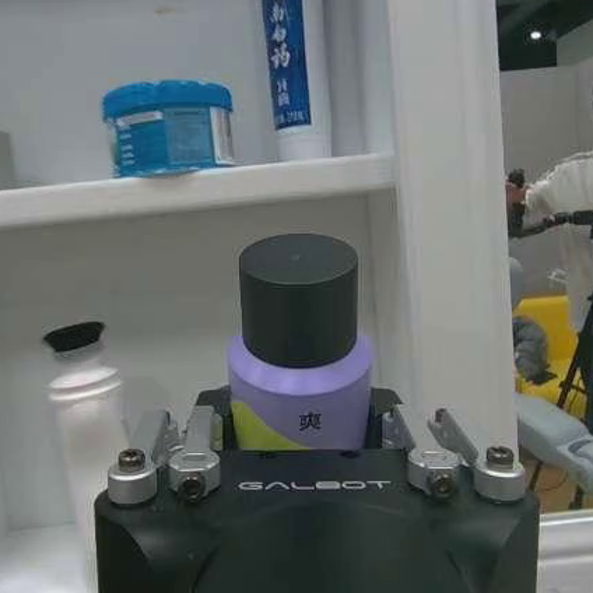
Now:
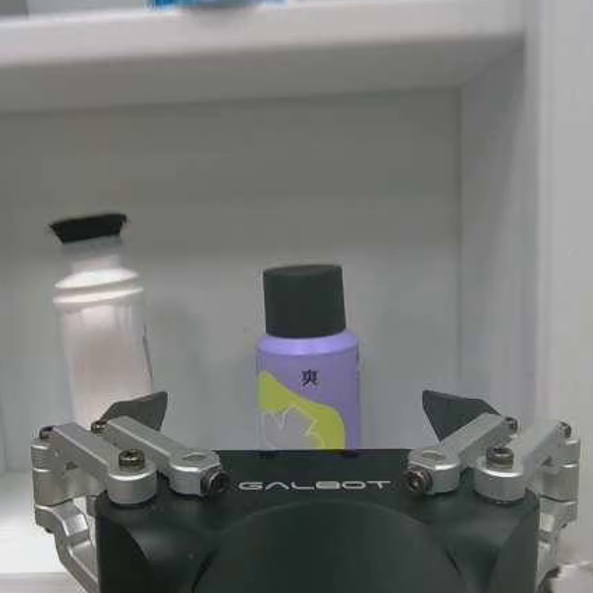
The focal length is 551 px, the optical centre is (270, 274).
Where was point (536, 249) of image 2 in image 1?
[409, 353]
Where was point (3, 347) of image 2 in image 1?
[4, 428]
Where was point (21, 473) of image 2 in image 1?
[24, 531]
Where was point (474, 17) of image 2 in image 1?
[360, 175]
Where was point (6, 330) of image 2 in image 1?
[6, 414]
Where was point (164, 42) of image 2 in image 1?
[127, 203]
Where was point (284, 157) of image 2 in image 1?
[229, 260]
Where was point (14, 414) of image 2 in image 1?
[16, 483]
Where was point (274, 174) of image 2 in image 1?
[222, 274]
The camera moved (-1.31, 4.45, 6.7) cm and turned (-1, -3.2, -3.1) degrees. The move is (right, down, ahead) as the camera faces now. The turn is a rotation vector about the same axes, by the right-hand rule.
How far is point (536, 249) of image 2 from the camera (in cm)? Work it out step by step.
Same point in image 1: (409, 353)
Lens distortion: small
Corrected for the turn = (409, 353) rotated by (1, 3.2, 3.1) degrees = (438, 353)
Parallax in y = 353 - 249 = 104 px
Pixels from centre = 353 - 274 = 79 px
Depth = (focal length × move down - pixels from centre × move ahead) / parallax = (551 × 4.45 - 79 × 6.7) / 104 = (2451.95 - 529.3) / 104 = 1922.65 / 104 = 18.5 cm
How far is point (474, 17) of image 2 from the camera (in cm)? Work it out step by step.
Same point in image 1: (360, 175)
Lens distortion: small
Corrected for the turn = (360, 175) rotated by (1, 3.2, 3.1) degrees = (398, 170)
Parallax in y = 170 - 17 = 153 px
Pixels from centre = 170 - 274 = -104 px
Depth = (focal length × move down - pixels from centre × move ahead) / parallax = (551 × 4.45 - (-104) × 6.7) / 153 = (2451.95 - (-696.8)) / 153 = 3148.75 / 153 = 20.6 cm
